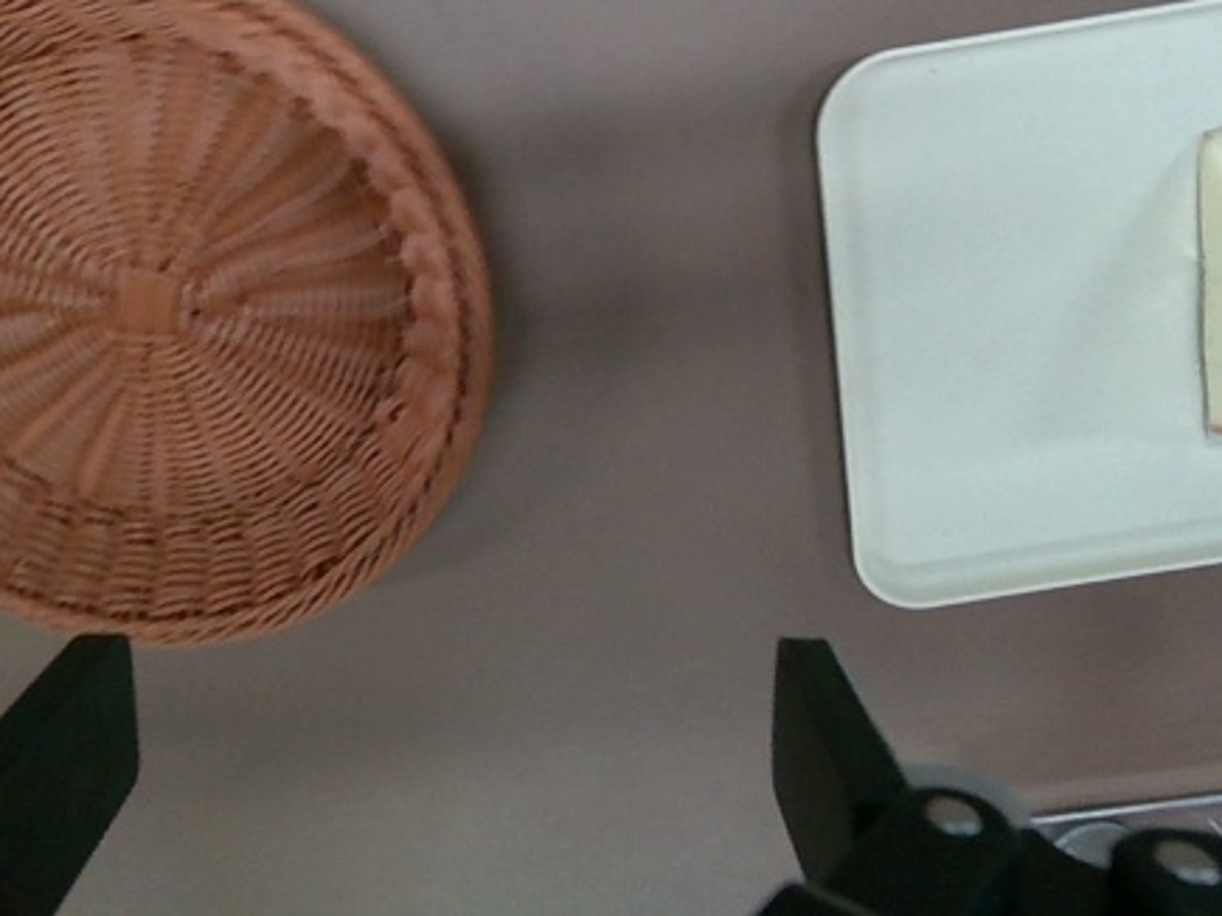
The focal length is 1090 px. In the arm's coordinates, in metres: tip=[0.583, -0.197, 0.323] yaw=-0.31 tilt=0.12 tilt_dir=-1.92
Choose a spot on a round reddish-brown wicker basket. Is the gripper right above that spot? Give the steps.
Round reddish-brown wicker basket: pixel (122, 304)
Going straight down, the gripper lands at: (514, 217)
Error right in the picture ~ -0.169 m
Error up in the picture ~ -0.035 m
Picture right, in the arm's axes = (cos(yaw), sin(yaw)) = (cos(-0.31), sin(-0.31)) = (0.952, -0.305)
Picture up, in the arm's axes = (-sin(yaw), cos(yaw)) = (0.305, 0.952)
Move = error right * picture right + error up * picture up = -0.169 * (0.952, -0.305) + (-0.035) * (0.305, 0.952) = (-0.172, 0.018) m
Goal = tip + move = (0.583, -0.197) + (-0.172, 0.018) = (0.411, -0.179) m
Distance to move = sqrt((-0.172)**2 + 0.018**2) = 0.173 m
Lined up (within 0.02 m)? 0.173 >= 0.02, so no
